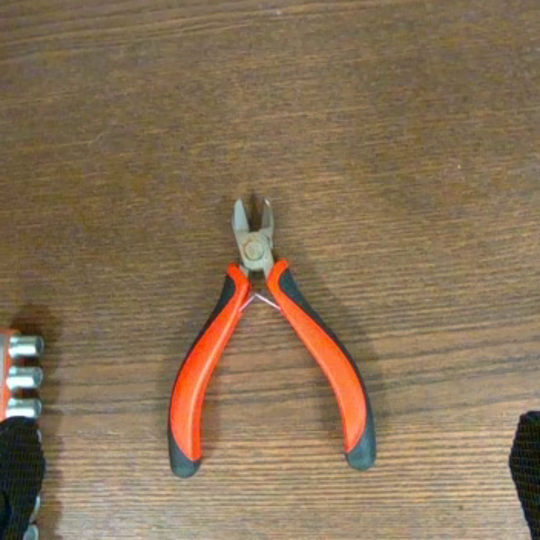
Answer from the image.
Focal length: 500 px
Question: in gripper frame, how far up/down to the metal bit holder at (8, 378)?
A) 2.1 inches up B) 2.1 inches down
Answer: B

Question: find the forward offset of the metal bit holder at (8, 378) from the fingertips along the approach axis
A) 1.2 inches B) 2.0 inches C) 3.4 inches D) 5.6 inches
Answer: C

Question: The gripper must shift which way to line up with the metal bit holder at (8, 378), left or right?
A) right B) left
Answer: B

